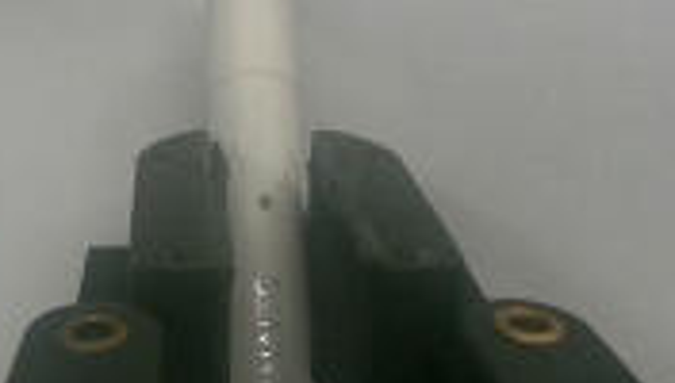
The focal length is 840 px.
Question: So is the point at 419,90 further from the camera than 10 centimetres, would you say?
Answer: yep

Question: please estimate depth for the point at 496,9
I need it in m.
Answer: 0.145 metres

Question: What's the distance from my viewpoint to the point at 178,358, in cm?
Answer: 7.6 centimetres

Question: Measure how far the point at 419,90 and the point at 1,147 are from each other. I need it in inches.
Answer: 2.6 inches

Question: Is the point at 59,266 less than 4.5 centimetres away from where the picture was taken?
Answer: nope

